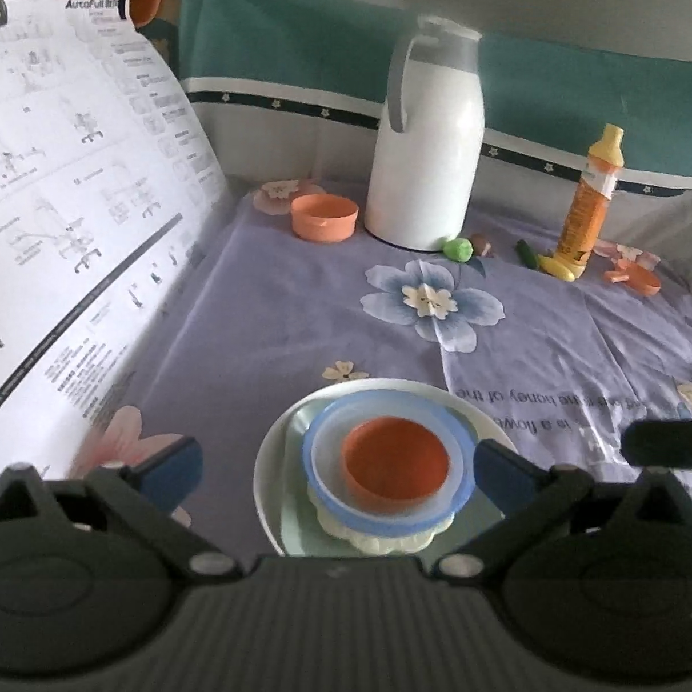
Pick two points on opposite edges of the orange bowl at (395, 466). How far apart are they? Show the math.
Real span: about 6.7 cm
Edges: (340, 456), (449, 463)
Span in the image = sqrt((449 - 340)^2 + (463 - 456)^2) = 109 px
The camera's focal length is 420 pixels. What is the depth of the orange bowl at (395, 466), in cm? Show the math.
Depth = focal length * real span / span in the image = 420 * 6.7 / 109 = 25.8 cm
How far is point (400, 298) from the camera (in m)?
0.472
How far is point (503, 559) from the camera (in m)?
0.062
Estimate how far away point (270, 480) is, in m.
0.263
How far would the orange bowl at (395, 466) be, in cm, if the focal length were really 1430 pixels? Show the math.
Depth = focal length * real span / span in the image = 1430 * 6.7 / 109 = 87.9 cm
